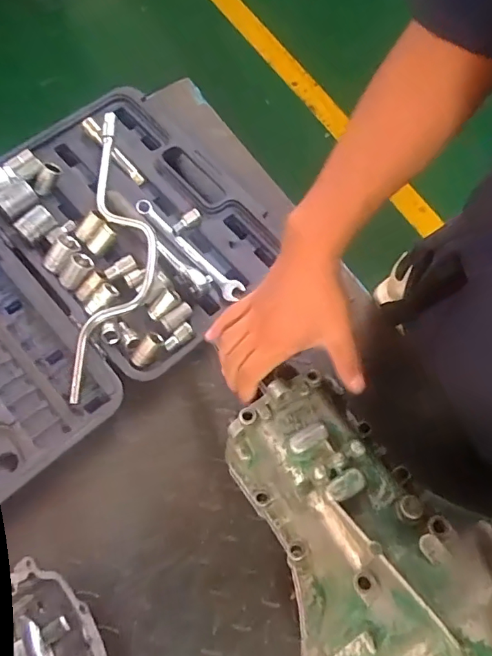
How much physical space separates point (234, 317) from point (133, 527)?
0.28 meters

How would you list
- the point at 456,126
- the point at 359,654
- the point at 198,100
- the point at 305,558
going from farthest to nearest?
the point at 198,100 > the point at 305,558 > the point at 456,126 > the point at 359,654

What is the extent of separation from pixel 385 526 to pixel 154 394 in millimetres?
327

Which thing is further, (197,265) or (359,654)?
(197,265)

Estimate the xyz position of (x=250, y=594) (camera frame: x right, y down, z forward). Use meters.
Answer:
(0.005, 0.291, 0.553)

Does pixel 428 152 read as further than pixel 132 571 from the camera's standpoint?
No

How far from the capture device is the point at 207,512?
1.939ft

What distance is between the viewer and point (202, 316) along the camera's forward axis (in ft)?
2.10

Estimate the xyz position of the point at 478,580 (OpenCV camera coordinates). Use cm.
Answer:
(14.6, 15.8, 31.9)

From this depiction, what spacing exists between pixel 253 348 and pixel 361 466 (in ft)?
0.44

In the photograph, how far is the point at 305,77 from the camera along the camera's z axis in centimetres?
177.1

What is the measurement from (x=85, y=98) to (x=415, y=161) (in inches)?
88.17

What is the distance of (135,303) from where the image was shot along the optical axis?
0.62 meters

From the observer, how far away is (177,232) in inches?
27.05

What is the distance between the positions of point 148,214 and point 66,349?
21.0cm

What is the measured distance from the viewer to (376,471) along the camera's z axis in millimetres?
410

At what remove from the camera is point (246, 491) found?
48.4cm

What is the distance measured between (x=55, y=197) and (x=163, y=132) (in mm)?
185

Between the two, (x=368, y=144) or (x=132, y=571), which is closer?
(x=368, y=144)

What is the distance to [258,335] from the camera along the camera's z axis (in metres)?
0.44

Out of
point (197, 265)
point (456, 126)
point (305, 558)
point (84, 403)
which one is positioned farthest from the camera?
point (197, 265)

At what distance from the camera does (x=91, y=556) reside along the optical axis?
0.57 metres

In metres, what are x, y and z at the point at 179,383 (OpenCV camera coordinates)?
(-0.083, 0.069, 0.633)
